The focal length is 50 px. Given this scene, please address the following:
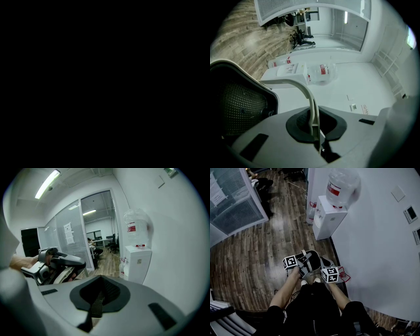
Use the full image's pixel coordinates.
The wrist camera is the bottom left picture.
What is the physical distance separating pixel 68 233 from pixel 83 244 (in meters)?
0.68

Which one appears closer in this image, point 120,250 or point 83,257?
point 120,250

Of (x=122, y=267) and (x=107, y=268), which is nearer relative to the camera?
(x=122, y=267)

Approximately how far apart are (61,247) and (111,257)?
2.21m

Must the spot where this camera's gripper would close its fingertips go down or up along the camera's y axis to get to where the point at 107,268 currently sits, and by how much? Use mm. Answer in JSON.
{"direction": "down", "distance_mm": 502}

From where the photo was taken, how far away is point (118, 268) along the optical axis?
1482 mm

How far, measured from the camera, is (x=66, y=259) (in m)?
0.13

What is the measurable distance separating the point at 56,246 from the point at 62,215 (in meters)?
1.21

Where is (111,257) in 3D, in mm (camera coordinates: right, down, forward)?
(436, 266, 2394)

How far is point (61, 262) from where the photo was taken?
0.413 feet

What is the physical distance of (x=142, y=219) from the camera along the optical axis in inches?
14.50

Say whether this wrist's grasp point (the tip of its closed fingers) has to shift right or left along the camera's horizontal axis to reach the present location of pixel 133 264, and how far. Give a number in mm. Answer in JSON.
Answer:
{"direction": "right", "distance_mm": 356}

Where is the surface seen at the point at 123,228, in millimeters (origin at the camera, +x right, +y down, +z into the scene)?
(460, -522, 1035)

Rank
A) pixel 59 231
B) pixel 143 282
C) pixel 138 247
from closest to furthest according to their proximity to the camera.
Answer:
1. pixel 138 247
2. pixel 143 282
3. pixel 59 231

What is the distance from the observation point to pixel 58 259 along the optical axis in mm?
123

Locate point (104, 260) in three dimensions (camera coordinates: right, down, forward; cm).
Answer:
(6.2, 39.2, 220.9)

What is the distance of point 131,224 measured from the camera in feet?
1.46

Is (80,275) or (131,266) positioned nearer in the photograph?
(131,266)

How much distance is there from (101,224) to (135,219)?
4785 mm

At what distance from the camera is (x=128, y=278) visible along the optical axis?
0.59 m

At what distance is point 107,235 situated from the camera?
15.637ft

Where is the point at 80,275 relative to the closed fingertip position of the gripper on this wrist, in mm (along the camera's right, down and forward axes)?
(-706, 711, 1301)

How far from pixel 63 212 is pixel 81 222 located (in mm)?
928

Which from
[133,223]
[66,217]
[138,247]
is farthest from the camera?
[66,217]

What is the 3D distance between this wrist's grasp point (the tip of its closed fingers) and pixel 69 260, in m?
0.10

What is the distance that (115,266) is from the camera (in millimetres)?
1634

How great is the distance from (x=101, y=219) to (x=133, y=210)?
4.81 metres
